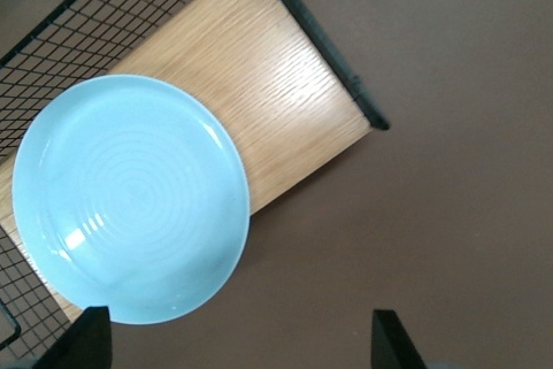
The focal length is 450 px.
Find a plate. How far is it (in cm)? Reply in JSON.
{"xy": [130, 192], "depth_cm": 34.0}
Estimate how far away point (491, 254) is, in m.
0.461
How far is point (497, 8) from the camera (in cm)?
43.8
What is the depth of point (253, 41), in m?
0.318
